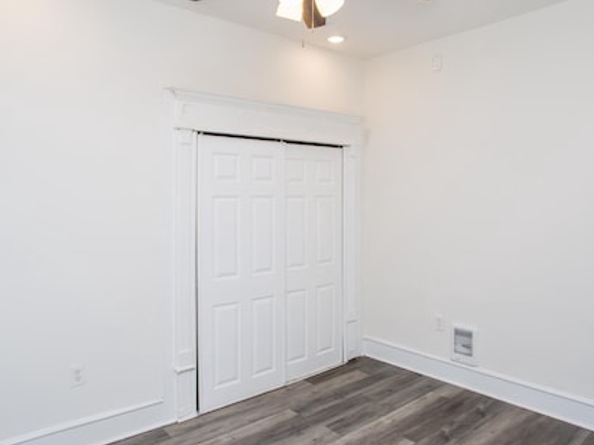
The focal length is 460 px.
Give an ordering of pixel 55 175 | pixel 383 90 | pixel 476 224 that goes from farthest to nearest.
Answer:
pixel 383 90 > pixel 476 224 > pixel 55 175

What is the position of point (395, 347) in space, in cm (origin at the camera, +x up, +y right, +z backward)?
(-112, 90, -422)

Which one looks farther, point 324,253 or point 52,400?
point 324,253

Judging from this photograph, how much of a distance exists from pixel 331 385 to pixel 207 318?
1.19m

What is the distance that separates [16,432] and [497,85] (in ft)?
12.6

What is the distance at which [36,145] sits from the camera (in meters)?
2.72

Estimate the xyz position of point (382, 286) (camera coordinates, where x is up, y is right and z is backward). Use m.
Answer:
(-0.59, 0.80, -4.32)

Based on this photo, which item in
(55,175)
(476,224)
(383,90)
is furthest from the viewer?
(383,90)

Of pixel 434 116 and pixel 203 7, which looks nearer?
pixel 203 7

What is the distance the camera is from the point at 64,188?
9.24 feet

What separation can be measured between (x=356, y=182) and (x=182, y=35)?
6.53ft

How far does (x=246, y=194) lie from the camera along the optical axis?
3590mm

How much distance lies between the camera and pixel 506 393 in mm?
3431

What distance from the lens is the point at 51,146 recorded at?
2.76m

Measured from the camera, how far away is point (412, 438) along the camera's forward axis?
9.76 ft

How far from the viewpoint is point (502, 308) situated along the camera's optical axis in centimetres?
344

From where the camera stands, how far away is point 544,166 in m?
3.14

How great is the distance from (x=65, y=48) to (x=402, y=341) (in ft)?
11.3

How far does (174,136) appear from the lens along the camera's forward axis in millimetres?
3183

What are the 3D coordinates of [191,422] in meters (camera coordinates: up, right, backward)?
(-1.35, -0.71, -3.28)

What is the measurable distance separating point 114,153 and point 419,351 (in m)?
2.90

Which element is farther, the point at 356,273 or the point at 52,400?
the point at 356,273

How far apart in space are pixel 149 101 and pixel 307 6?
4.48ft
